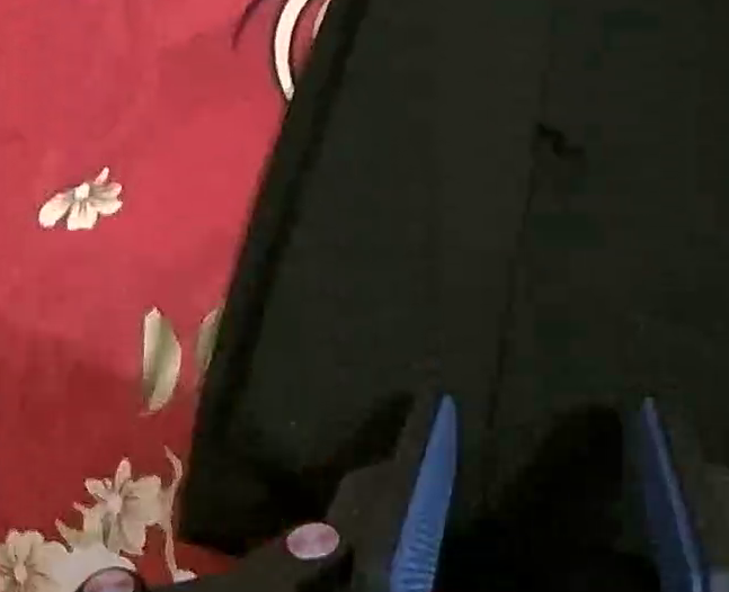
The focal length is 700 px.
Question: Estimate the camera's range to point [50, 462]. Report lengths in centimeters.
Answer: Its depth is about 15.2 centimeters.

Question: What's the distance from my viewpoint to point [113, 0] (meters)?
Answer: I'd estimate 0.205 meters.

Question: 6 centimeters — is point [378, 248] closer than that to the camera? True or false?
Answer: false

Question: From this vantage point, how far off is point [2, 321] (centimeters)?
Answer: It's 16.5 centimeters away.

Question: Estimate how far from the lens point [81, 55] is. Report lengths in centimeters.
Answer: Somewhere near 19.6 centimeters.

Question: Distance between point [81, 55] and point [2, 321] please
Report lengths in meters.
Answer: I'd say 0.085 meters.

